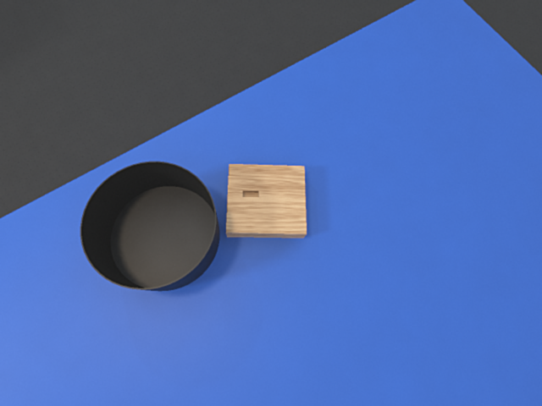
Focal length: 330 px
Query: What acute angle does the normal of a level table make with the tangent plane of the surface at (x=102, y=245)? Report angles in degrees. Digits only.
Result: 2
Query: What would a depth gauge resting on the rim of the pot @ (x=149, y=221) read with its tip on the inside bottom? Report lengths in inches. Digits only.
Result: 2.5
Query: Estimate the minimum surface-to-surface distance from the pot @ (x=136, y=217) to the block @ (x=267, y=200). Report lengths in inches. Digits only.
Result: 0.3
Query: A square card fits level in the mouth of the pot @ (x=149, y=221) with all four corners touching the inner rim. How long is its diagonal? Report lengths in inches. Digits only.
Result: 5.0
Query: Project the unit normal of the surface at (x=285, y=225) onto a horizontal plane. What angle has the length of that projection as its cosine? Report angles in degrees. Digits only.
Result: 90
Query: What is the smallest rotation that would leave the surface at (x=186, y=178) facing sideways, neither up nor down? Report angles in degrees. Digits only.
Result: 2
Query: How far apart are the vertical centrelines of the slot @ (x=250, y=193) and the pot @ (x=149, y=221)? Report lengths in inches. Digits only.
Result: 4.3
